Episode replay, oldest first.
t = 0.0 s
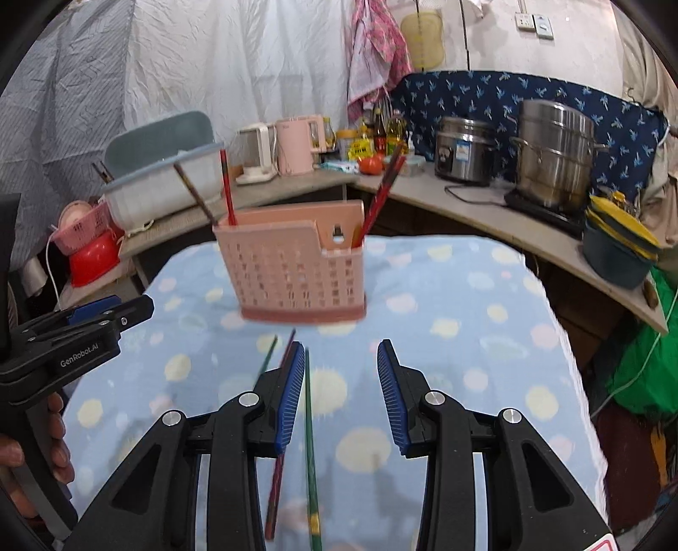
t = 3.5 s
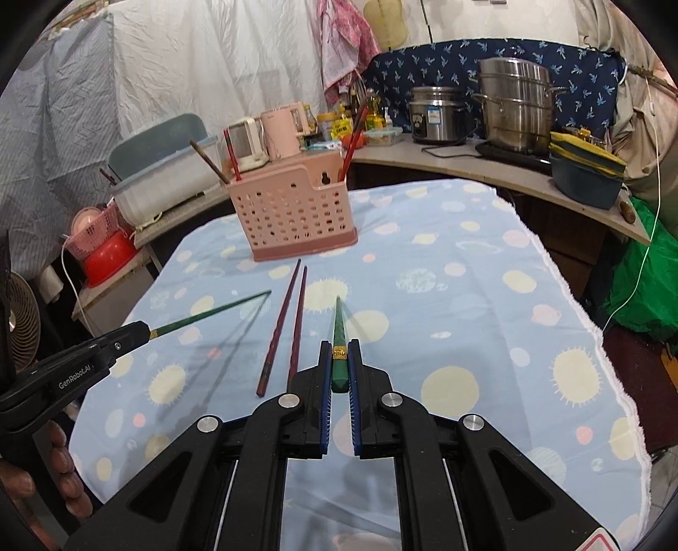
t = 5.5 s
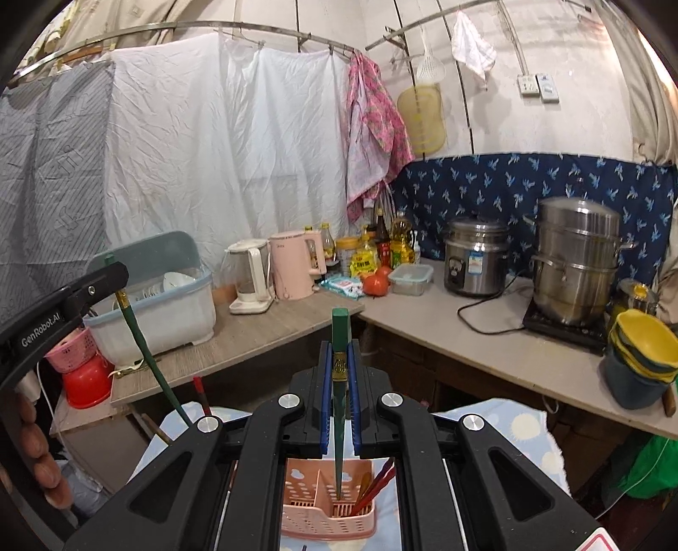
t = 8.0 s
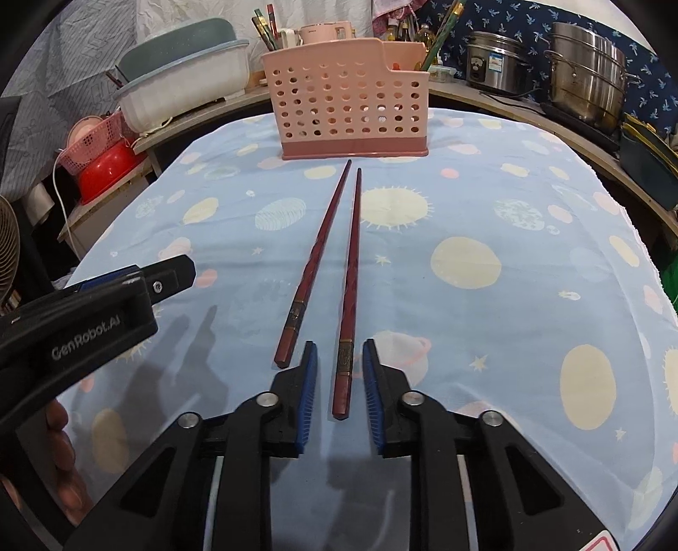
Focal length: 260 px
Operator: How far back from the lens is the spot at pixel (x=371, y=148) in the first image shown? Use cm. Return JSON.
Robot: {"estimate_cm": 104}
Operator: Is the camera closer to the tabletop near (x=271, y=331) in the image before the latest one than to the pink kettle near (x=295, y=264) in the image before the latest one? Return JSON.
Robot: {"estimate": true}
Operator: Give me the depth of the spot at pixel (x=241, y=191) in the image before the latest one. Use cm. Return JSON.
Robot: {"estimate_cm": 89}
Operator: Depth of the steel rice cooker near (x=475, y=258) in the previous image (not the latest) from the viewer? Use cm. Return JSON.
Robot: {"estimate_cm": 79}
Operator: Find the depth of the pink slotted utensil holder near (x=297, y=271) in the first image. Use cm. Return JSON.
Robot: {"estimate_cm": 32}
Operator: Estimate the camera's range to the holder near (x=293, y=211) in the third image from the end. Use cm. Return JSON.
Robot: {"estimate_cm": 39}
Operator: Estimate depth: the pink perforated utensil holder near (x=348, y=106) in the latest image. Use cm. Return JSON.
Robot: {"estimate_cm": 25}
